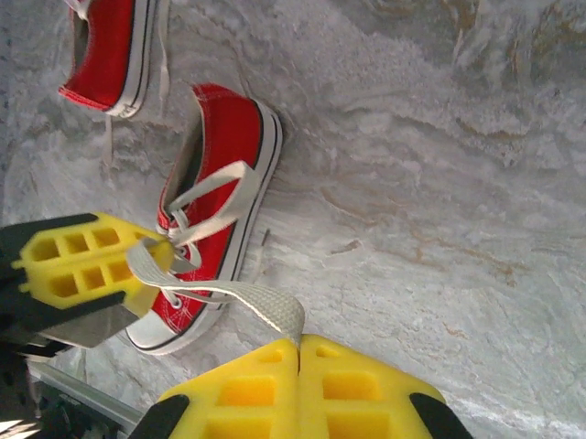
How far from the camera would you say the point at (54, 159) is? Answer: It's roughly 51.3 cm from the lens.
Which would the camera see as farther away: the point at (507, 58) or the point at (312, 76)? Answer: The point at (312, 76) is the farther one.
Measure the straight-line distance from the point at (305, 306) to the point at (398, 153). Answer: ~13.5 cm
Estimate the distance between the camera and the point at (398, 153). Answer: 24.5 cm or so.
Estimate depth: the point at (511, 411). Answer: I'd say 20.5 cm.
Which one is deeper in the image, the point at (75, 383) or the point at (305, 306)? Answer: My answer is the point at (75, 383).
